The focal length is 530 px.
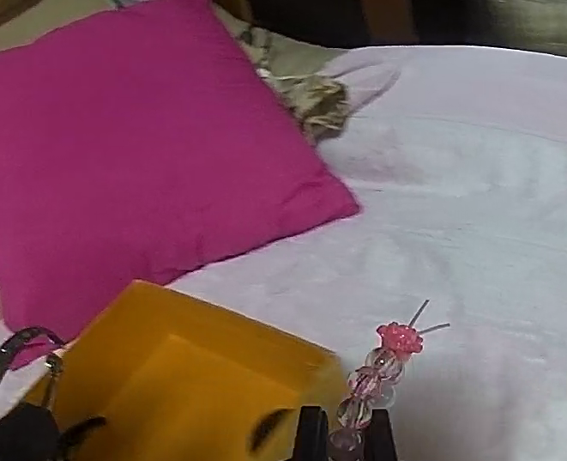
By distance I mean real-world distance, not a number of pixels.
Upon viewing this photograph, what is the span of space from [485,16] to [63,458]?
1.026m

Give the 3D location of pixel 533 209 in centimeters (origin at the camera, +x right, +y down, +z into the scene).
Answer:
(23.5, -2.4, 45.9)

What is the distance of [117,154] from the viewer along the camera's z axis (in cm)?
50.3

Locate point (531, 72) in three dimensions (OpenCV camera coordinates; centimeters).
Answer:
(29.8, -20.1, 58.0)

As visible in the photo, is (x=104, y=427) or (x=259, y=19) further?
(x=259, y=19)

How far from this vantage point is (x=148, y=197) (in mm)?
495

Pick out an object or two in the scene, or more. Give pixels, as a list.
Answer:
- pink bead bracelet (371, 392)

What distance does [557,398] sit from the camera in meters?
0.272

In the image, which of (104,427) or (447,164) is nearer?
(104,427)

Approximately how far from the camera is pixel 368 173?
2.030 feet

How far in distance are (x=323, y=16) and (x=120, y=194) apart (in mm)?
637

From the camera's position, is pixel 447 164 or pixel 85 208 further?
pixel 447 164

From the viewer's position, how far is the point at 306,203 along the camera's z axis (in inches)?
21.02

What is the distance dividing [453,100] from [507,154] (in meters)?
0.105

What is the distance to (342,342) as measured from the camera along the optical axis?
0.371m

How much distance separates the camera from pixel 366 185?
61.1 centimetres

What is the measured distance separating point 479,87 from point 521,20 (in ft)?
1.523

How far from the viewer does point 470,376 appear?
12.09 inches
